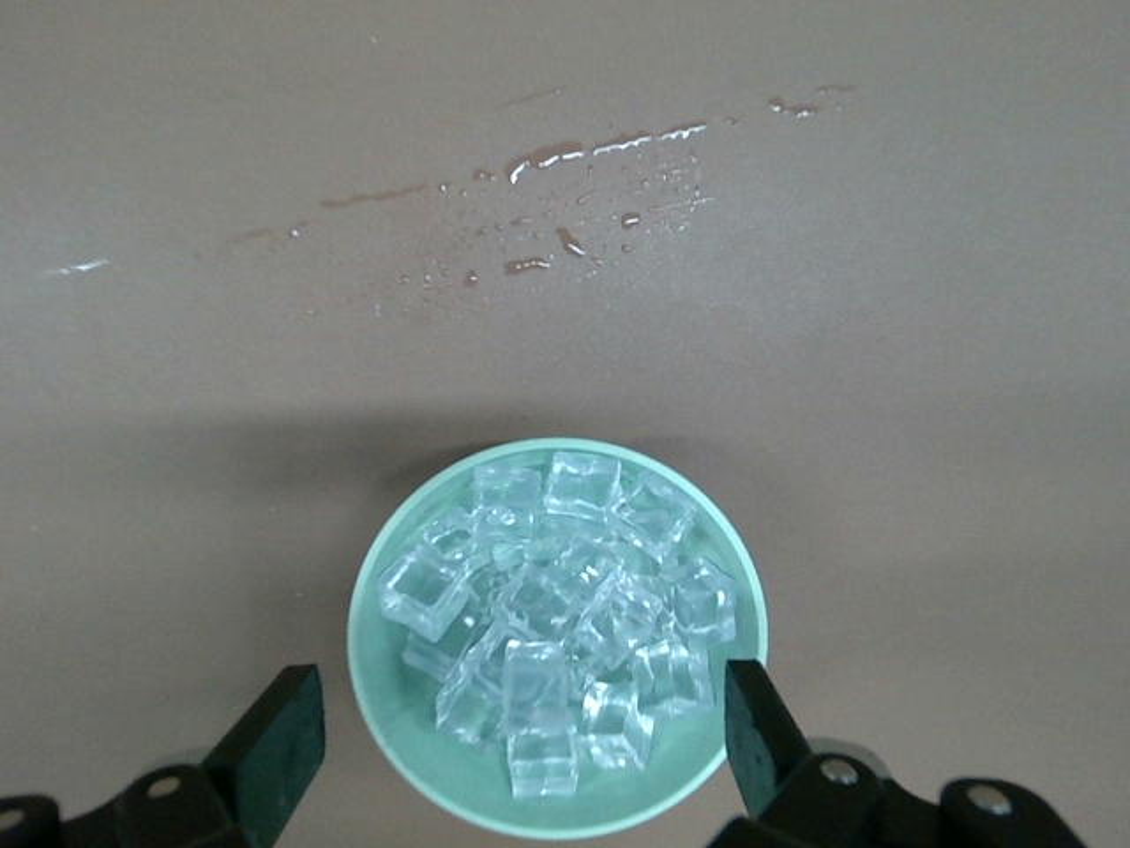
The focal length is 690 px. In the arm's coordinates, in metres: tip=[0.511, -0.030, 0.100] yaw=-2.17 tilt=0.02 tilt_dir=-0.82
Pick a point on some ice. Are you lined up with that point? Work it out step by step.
Ice: at (555, 610)
Spot straight below the gripper: (534, 580)
Offset right in the picture ≈ 0.007 m
Offset up in the picture ≈ -0.011 m
Picture right, in the arm's axes = (cos(yaw), sin(yaw)) = (cos(-2.17), sin(-2.17)) = (-0.564, -0.826)
Picture up, in the arm's axes = (-sin(yaw), cos(yaw)) = (0.826, -0.564)
Move = offset right · picture right + offset up · picture up = 0.007 · (-0.564, -0.826) + (-0.011) · (0.826, -0.564) = (-0.013, 0.000) m
Goal = tip + move = (0.511, -0.030) + (-0.013, 0.000) = (0.498, -0.030) m
Distance to move = √((-0.013)² + 0.000²) = 0.013 m
Lined up (within 0.02 m)? 0.013 < 0.02, so yes
